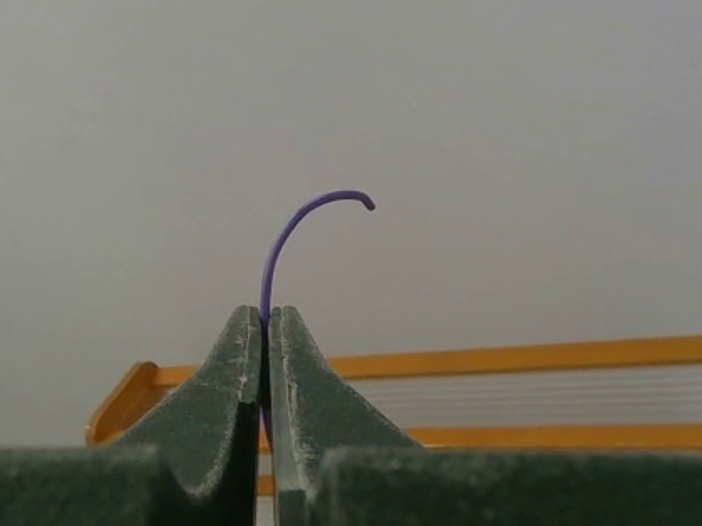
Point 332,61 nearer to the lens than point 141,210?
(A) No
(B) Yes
B

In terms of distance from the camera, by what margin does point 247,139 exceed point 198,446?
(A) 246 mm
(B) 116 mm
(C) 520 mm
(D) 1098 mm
C

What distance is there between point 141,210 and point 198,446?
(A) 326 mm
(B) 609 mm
B

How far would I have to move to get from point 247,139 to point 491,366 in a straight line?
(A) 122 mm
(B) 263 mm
B

